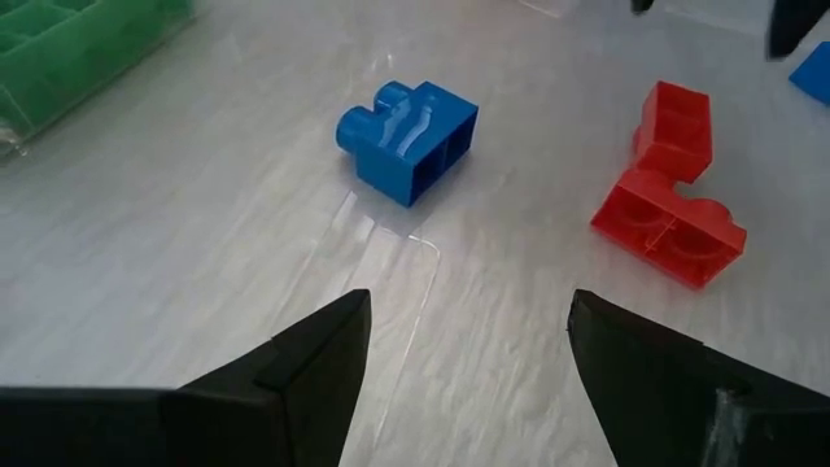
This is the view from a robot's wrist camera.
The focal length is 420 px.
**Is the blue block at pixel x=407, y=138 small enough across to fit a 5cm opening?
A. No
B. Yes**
A

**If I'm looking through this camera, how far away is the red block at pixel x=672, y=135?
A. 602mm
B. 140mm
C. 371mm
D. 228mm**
D

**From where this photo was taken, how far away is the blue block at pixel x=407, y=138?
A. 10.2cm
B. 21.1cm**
B

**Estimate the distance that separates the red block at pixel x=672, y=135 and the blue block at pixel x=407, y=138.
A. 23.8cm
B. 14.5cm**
B

